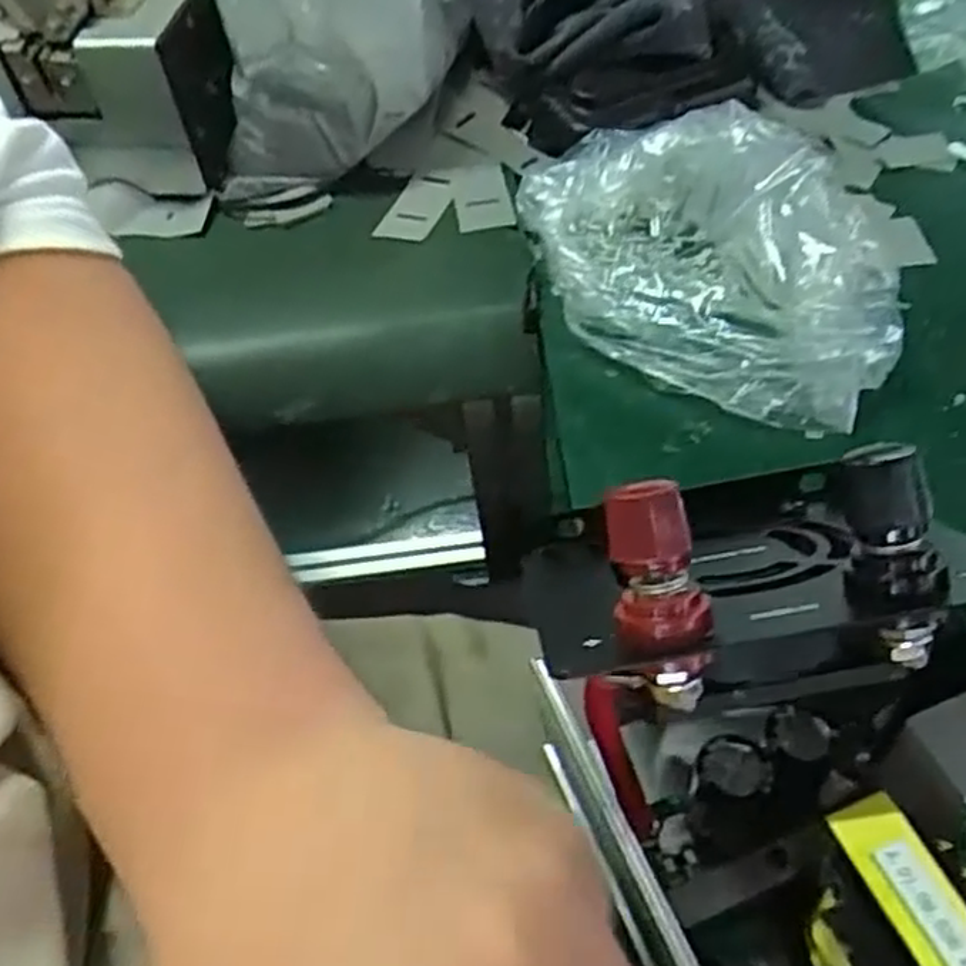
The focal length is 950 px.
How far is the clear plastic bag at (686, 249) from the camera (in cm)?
38.1
